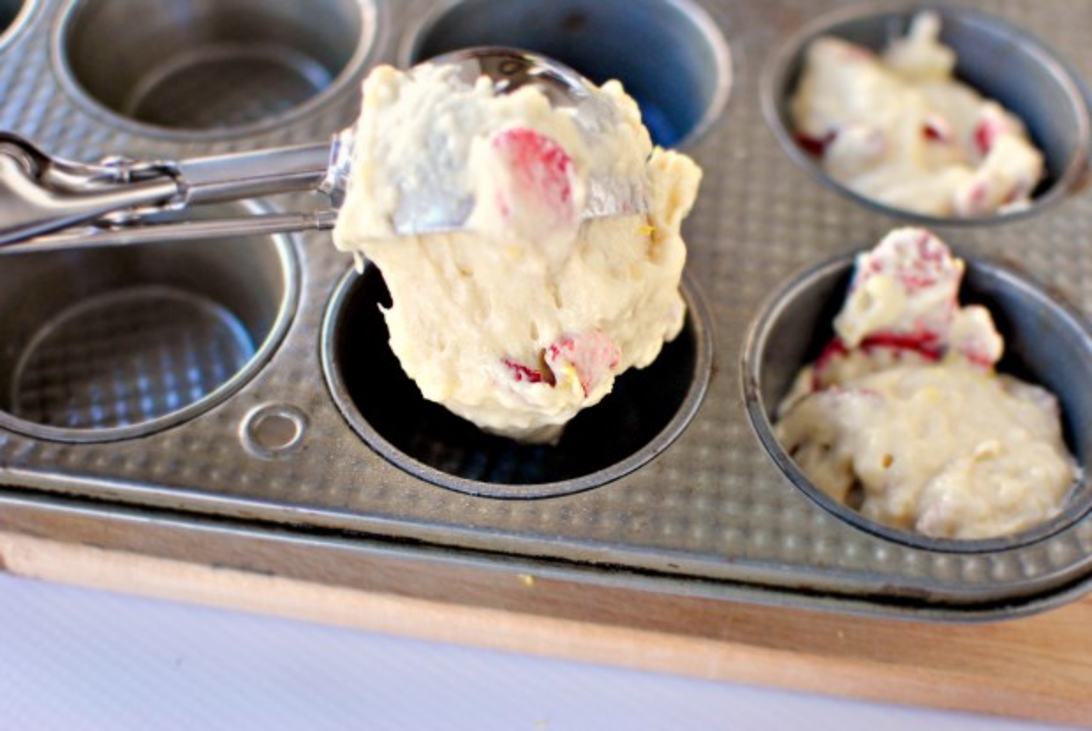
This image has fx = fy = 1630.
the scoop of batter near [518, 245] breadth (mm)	55
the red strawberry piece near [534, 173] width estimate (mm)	13
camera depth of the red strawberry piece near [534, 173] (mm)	255
